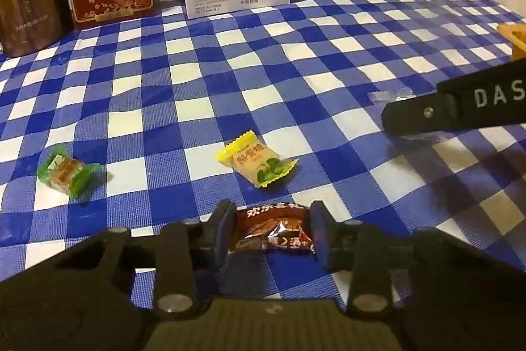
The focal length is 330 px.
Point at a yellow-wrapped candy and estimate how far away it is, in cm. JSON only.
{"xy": [258, 163], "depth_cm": 19.7}
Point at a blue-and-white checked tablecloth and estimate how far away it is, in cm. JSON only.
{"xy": [327, 58], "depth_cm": 30.9}
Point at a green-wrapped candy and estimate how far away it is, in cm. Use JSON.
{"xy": [68, 172], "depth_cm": 18.0}
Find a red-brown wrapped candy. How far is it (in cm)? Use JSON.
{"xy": [275, 234], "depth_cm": 14.3}
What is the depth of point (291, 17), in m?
0.376
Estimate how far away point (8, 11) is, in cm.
28.7
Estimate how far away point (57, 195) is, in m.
0.181
